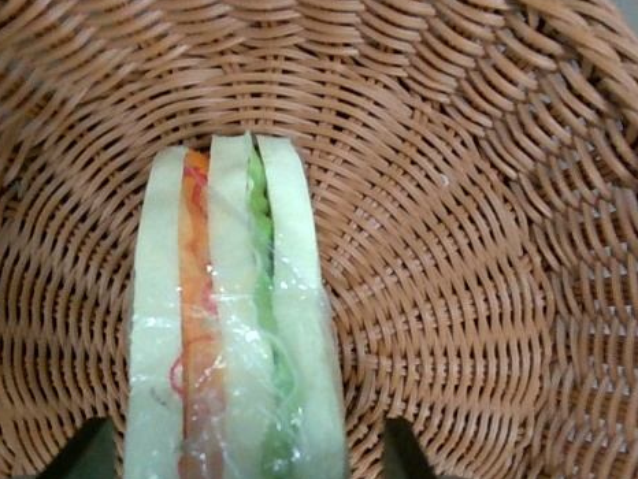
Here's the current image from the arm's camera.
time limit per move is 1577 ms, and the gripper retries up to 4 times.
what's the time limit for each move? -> each move has a limit of 1577 ms.
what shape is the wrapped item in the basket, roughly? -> long and roughly rectangular
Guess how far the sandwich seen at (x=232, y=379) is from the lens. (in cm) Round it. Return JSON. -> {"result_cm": 12}
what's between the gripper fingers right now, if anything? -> a plastic-wrapped sandwich
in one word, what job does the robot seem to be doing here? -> grasping
